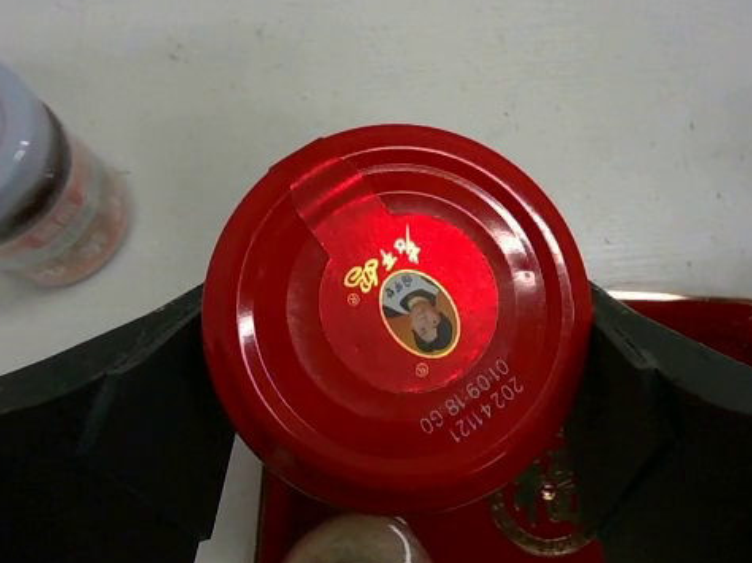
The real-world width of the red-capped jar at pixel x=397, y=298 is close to 6.5 centimeters.
